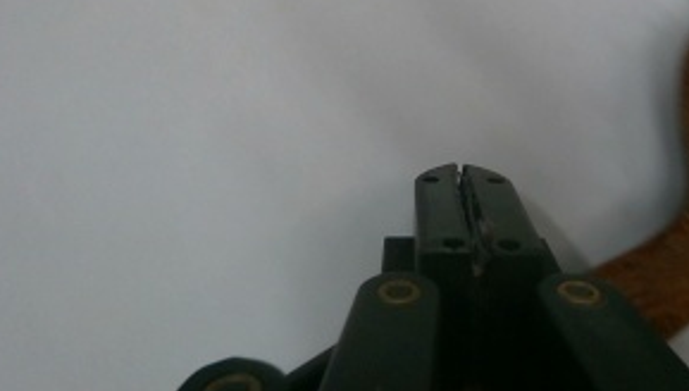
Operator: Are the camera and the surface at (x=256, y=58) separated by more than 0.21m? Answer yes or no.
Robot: no
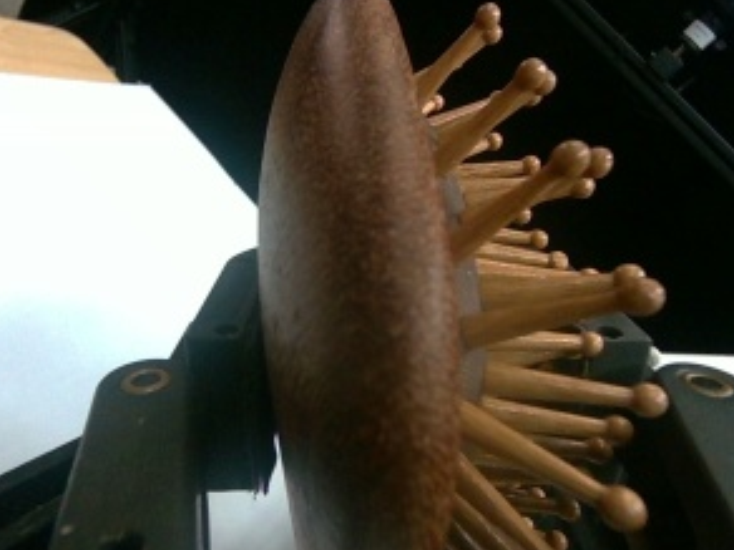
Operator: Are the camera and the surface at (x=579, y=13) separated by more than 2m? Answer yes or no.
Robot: no
